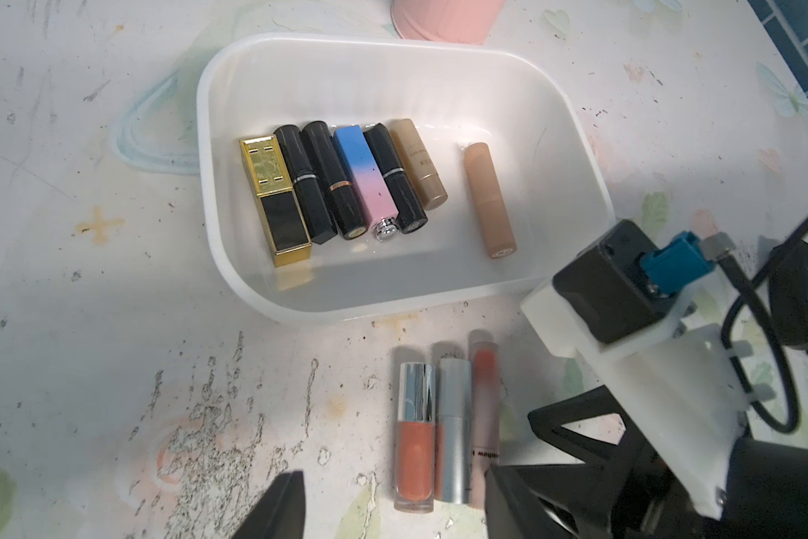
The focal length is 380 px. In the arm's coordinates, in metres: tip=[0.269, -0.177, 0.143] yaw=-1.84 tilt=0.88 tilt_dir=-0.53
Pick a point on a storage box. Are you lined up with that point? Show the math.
Storage box: pixel (202, 135)
Going straight down, the gripper lands at: (324, 444)
Offset right in the image ~ -0.079 m
Offset up in the image ~ 0.140 m
Image right, in the arm's axes = (cos(yaw), sin(yaw)) = (cos(-1.84), sin(-1.84)) = (-0.266, -0.964)
Image up, in the arm's axes = (-sin(yaw), cos(yaw)) = (0.964, -0.266)
Move = offset right * image right + offset up * image up = -0.079 * (-0.266, -0.964) + 0.140 * (0.964, -0.266) = (0.156, 0.039) m
Goal = tip + move = (0.269, -0.177) + (0.156, 0.039) = (0.425, -0.138) m
Length of the move = sqrt(0.156**2 + 0.039**2) = 0.161 m
Lined up (within 0.02 m)? 0.161 >= 0.02, so no
